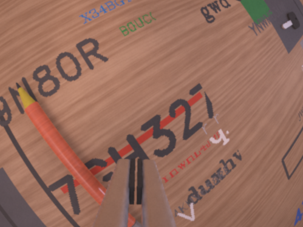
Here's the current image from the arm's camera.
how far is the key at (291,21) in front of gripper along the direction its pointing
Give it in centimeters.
10.8 centimeters

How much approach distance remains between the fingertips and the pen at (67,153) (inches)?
0.2 inches

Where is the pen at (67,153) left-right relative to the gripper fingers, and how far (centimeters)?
4.0 centimeters left

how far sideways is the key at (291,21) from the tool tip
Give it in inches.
7.4 inches right

